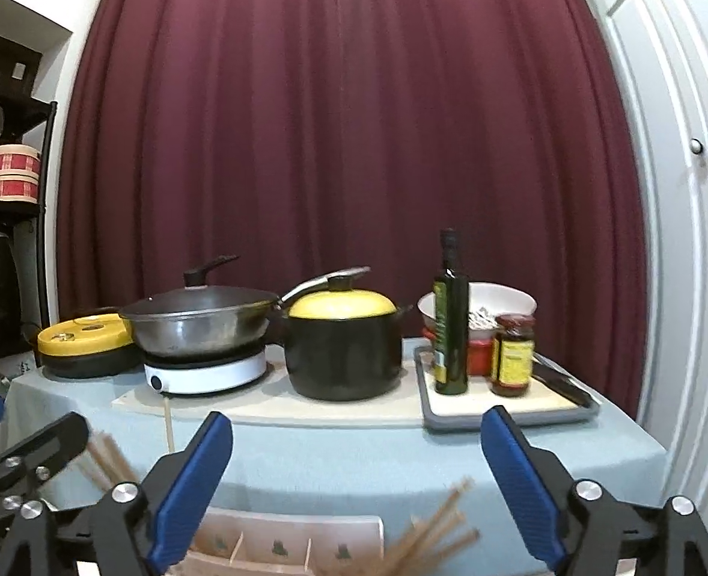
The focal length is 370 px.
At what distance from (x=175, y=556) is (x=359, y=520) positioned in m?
0.242

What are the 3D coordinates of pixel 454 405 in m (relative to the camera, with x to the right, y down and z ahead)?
(0.156, 0.180, 0.535)

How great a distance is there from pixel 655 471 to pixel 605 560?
1.777 feet

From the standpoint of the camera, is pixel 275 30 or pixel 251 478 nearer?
pixel 251 478

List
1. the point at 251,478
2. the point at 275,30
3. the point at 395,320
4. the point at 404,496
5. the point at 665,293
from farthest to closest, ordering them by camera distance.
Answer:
the point at 275,30, the point at 665,293, the point at 395,320, the point at 251,478, the point at 404,496

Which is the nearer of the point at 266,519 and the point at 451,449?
the point at 266,519

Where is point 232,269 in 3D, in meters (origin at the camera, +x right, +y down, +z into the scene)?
(-0.345, -0.055, 1.008)

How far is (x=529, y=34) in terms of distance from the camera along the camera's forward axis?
789 mm

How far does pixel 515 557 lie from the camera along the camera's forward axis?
39.1 cm

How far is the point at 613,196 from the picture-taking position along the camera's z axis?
69.6 centimetres

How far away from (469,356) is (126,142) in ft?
3.926

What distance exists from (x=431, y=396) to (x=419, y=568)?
40.3 centimetres

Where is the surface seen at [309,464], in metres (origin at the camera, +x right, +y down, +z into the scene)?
(-0.063, 0.244, 0.468)

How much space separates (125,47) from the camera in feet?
3.069

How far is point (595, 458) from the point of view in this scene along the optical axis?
0.396 metres

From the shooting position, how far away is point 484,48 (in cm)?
83.0

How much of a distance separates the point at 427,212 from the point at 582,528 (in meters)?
0.912

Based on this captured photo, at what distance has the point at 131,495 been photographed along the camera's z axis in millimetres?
71

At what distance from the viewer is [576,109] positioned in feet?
2.355

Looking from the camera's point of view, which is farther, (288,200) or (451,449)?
(288,200)

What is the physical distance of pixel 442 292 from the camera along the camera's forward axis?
0.572m

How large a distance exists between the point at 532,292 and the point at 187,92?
1178 mm

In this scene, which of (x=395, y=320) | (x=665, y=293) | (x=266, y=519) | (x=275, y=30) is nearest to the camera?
(x=266, y=519)
